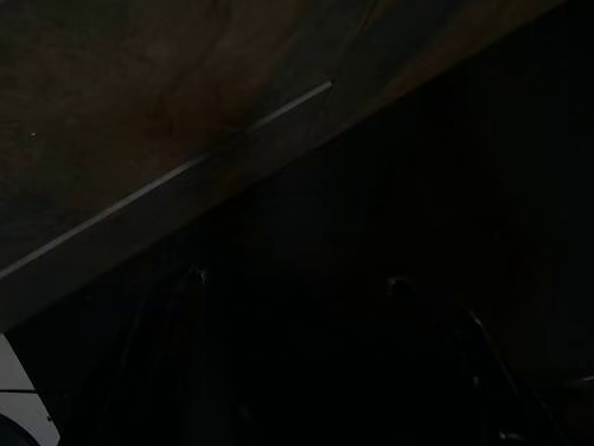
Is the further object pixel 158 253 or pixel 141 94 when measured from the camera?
pixel 158 253

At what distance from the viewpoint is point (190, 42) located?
20.4cm

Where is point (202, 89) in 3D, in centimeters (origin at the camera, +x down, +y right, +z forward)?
(-7.3, -5.2, 25.6)

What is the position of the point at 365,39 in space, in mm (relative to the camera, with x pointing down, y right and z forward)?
(-133, 49, 346)

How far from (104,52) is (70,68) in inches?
0.55

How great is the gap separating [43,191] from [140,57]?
0.366ft

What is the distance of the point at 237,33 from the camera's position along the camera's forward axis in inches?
8.76

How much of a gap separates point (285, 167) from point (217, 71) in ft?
1.613

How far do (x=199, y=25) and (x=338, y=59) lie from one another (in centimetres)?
17.6

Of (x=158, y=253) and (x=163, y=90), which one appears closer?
(x=163, y=90)

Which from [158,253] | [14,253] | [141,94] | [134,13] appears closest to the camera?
[134,13]

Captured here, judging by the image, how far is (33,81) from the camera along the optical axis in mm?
163

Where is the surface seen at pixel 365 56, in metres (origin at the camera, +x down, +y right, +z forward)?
(-0.136, 0.055, 0.390)

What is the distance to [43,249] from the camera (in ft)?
1.166

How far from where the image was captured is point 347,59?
36.8cm

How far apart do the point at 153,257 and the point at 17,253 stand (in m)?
0.369

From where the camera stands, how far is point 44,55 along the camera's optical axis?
153mm

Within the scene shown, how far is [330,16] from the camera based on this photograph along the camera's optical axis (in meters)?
0.267

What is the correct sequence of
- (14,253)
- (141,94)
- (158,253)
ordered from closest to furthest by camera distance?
1. (141,94)
2. (14,253)
3. (158,253)

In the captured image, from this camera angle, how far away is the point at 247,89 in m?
0.296

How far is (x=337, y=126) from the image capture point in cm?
64.3

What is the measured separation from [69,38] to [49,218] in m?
0.178

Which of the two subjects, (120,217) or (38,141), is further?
(120,217)
